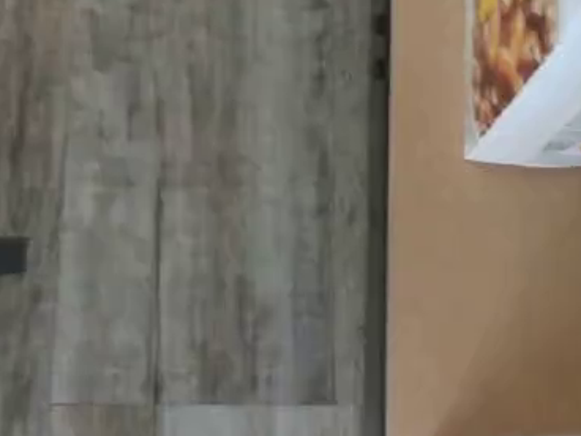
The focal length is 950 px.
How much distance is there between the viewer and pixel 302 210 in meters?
0.476

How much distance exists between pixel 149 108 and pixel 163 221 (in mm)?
60

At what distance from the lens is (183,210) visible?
47.4 cm

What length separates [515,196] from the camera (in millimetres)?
401

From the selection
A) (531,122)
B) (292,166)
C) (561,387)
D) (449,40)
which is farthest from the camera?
(292,166)

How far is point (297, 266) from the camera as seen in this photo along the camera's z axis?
1.541 ft

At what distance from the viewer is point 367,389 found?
1.499 ft

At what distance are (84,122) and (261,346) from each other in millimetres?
144

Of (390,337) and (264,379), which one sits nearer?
(390,337)

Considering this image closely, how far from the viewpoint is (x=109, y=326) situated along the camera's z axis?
460 millimetres

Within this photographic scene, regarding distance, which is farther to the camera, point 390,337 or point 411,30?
point 411,30

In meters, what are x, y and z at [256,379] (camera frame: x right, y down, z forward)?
(-0.016, 0.078, 0.456)

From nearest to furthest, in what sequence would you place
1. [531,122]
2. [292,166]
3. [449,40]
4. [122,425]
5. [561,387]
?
1. [531,122]
2. [561,387]
3. [449,40]
4. [122,425]
5. [292,166]

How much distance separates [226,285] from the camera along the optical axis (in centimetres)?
46.7

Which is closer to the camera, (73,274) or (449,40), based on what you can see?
(449,40)

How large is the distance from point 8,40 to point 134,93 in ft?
0.229

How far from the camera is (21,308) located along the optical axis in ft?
1.513

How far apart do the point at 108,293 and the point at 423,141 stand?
171 millimetres

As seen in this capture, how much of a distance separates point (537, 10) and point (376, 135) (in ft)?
0.635

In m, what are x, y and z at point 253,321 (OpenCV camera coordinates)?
(-0.018, 0.050, 0.463)

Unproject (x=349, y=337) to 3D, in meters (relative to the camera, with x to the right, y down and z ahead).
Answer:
(0.029, 0.058, 0.462)

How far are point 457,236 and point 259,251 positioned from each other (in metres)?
0.113

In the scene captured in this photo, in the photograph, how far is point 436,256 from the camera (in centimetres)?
39.6
